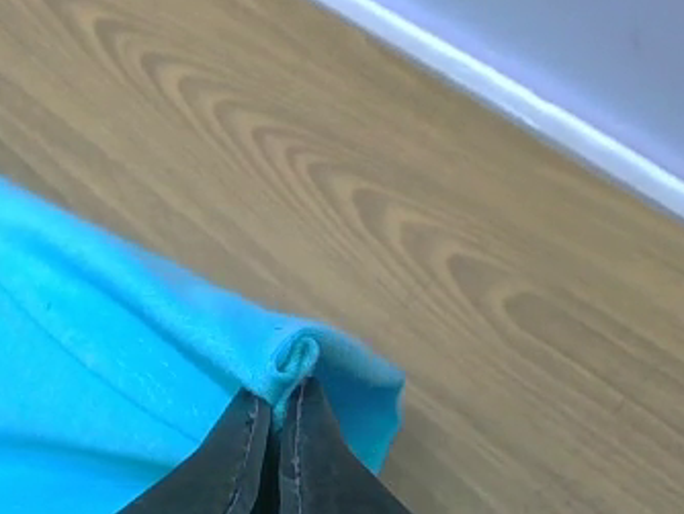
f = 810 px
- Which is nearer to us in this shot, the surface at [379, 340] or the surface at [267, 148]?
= surface at [379, 340]
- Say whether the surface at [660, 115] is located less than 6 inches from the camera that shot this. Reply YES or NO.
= NO
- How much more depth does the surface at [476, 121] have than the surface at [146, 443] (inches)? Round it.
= 3
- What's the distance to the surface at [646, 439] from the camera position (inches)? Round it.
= 9
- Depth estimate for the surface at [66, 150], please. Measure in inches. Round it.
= 12
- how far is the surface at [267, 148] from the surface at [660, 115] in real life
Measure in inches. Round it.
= 5
